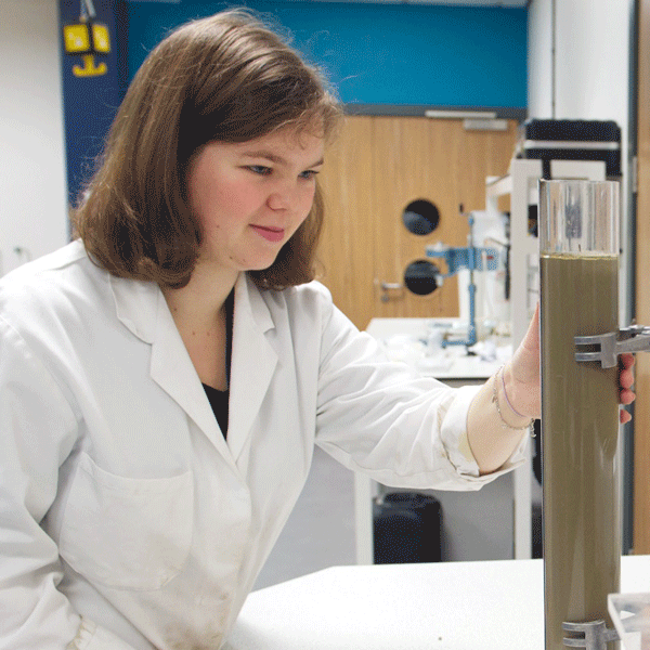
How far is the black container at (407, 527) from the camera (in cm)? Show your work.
Edges: (407, 492), (407, 563)
True span ≈ 24.3 cm
Span in the image = 563 − 492 = 71 px
Focal length ≈ 690 px
Depth = focal length × true span / span in the image = 690 × 24.3 / 71 = 236.2 cm
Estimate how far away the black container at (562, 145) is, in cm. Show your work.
Edges: (515, 155), (620, 157)
True span ≈ 38.2 cm
Span in the image = √((620 − 515)² + (157 − 155)²) = 105 px
Depth = focal length × true span / span in the image = 690 × 38.2 / 105 = 251.0 cm
